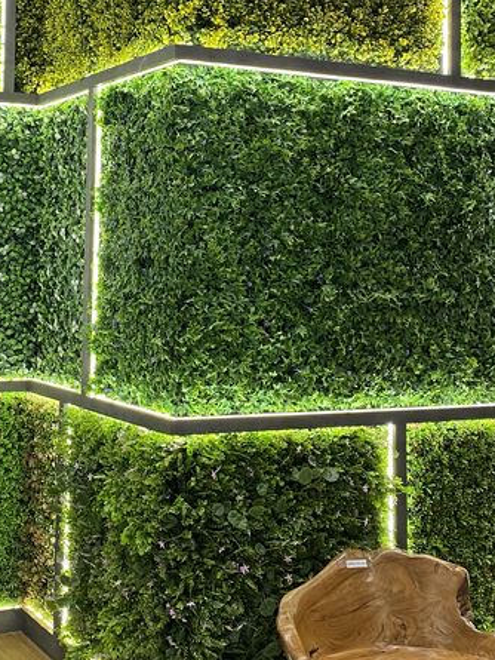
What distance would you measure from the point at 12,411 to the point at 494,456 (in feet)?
6.19

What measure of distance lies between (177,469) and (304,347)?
0.57 m

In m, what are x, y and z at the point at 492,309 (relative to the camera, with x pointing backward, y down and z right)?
(-4.11, -0.08, 0.86)

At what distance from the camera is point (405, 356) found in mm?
3913

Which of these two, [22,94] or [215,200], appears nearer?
[215,200]

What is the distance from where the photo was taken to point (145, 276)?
3675mm

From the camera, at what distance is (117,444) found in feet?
12.4

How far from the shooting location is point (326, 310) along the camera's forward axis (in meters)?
3.74

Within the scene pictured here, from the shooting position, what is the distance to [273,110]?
3.58 meters

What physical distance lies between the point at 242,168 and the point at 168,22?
515 millimetres

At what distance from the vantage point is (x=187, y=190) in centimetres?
347

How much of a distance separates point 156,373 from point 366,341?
72 cm

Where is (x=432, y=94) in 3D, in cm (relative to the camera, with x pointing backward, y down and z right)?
(-392, -82, 64)

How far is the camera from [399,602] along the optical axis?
144 inches

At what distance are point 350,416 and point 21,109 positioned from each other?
1899 mm

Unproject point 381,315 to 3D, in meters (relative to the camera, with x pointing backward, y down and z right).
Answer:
(-3.86, -0.05, 0.44)

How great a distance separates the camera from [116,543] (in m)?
3.77

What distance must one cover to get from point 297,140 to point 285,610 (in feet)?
4.67

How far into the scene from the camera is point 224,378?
357cm

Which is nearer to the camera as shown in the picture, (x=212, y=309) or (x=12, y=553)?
(x=212, y=309)
